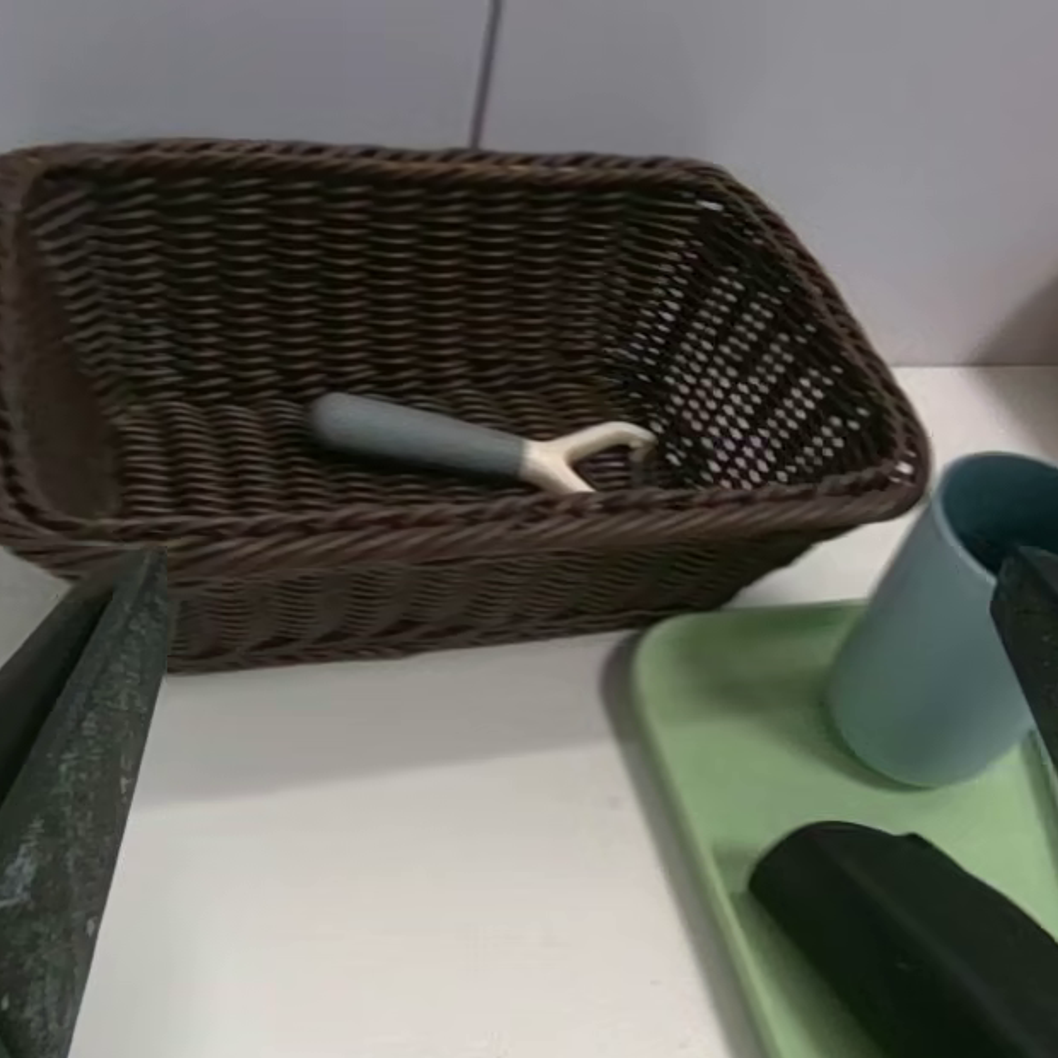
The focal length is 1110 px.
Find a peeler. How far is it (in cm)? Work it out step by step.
Position in the image: (362, 424)
Opposite edges: (311, 428), (588, 457)
Apparent size = √((588 − 311)² + (457 − 428)²) = 279 px
Real size ≈ 11.3 cm
Depth = focal length × real size ÷ apparent size = 1110 × 11.3 ÷ 279 = 45.0 cm
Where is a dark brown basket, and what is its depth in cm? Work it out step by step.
Position in the image: (210, 279)
Opposite edges: (442, 152), (442, 645)
Apparent size = 645 − 152 = 493 px
Real size ≈ 19.0 cm
Depth = focal length × real size ÷ apparent size = 1110 × 19.0 ÷ 493 = 42.8 cm
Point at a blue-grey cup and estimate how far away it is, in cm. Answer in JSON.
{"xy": [930, 714], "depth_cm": 36.0}
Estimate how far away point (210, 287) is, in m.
0.423
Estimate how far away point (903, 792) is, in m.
0.387
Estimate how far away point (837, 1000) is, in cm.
33.0
